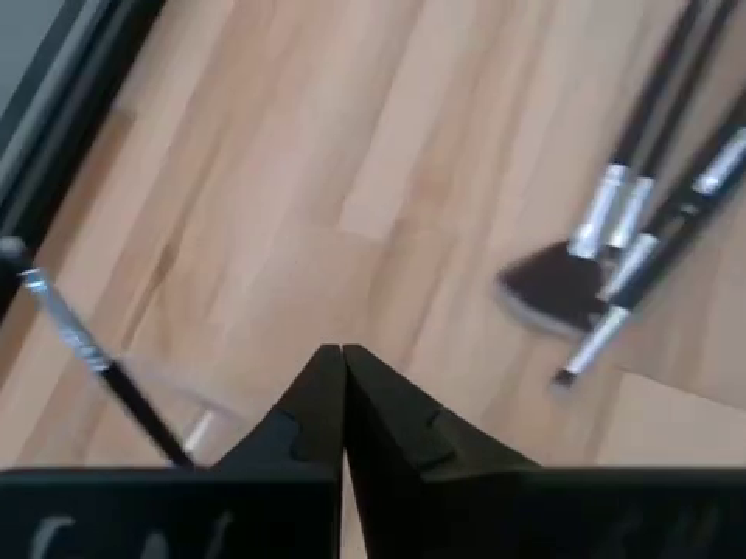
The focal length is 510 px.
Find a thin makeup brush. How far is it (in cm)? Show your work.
Location: (690, 207)
Edges: (654, 216), (688, 245)
Size in the image = sqrt((688 - 654)^2 + (245 - 216)^2) = 45 px
Actual size: about 1.6 cm
Distance = focal length * actual size / size in the image = 510 * 1.6 / 45 = 18.1 cm
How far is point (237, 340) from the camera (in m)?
0.210
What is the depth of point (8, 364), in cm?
22.7
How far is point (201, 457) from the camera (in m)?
0.201
